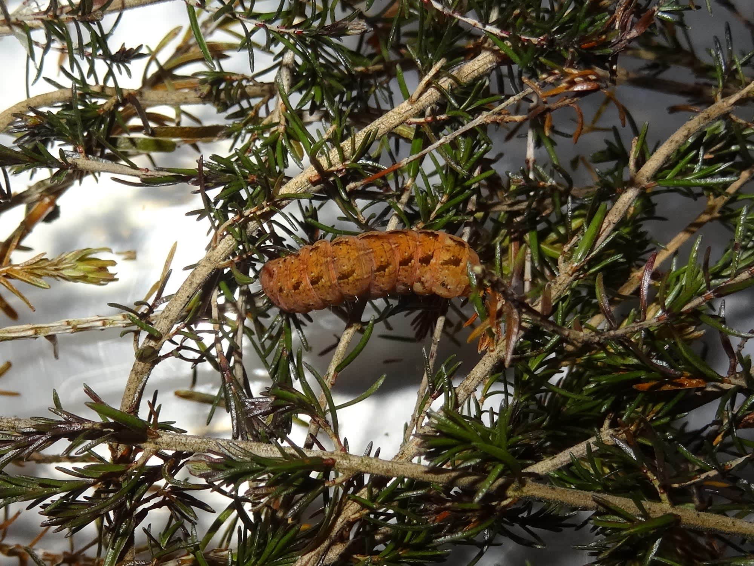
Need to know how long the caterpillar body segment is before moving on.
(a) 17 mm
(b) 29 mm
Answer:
b
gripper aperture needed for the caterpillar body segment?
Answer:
9 mm
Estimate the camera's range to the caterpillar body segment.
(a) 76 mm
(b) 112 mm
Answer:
b
